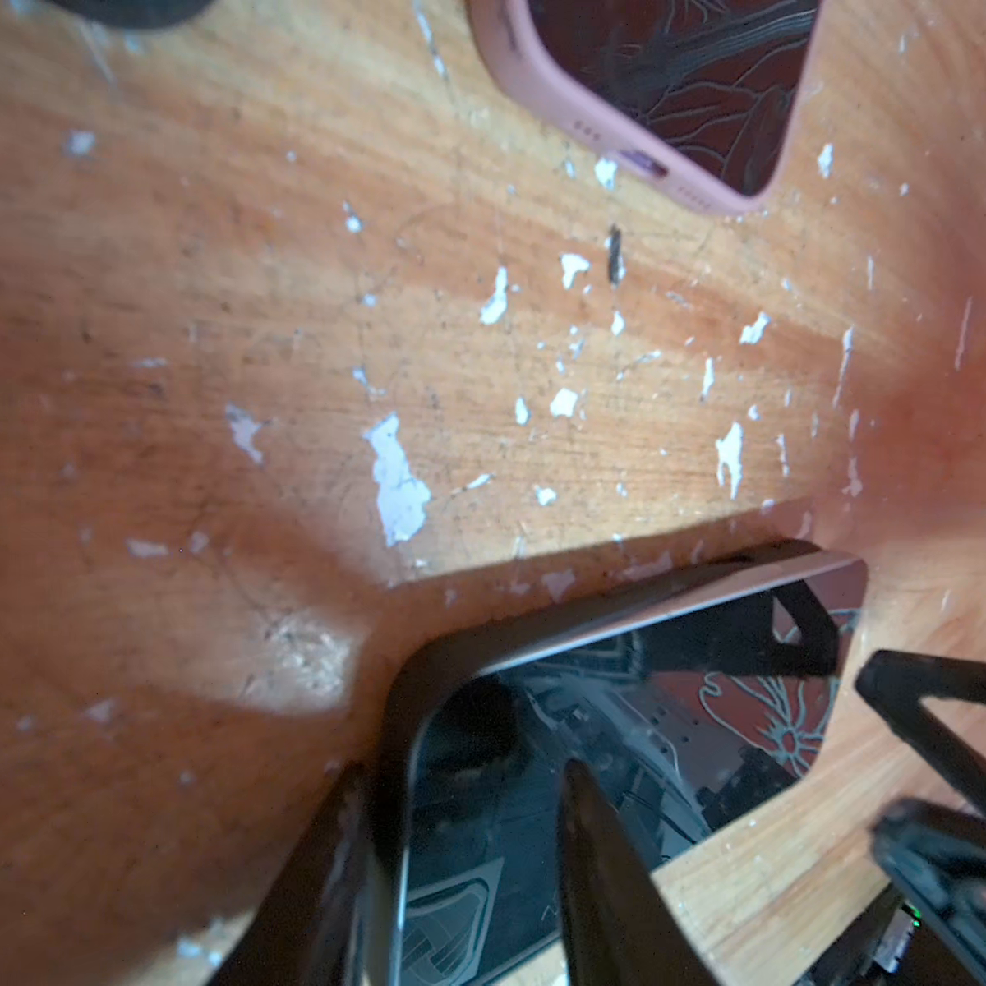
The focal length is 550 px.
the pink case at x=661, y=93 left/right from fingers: 35 millimeters right
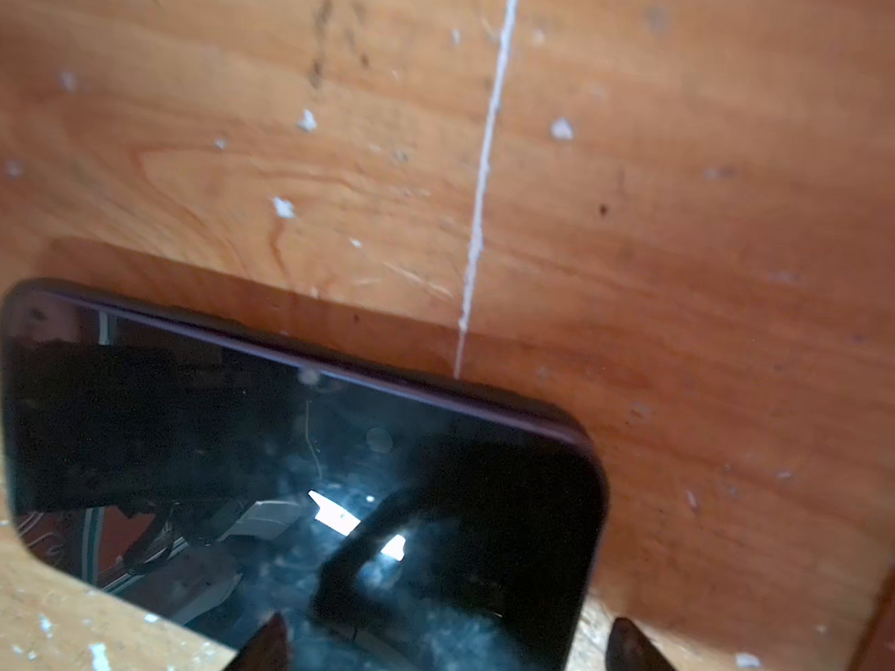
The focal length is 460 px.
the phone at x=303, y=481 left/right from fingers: 31 millimeters left
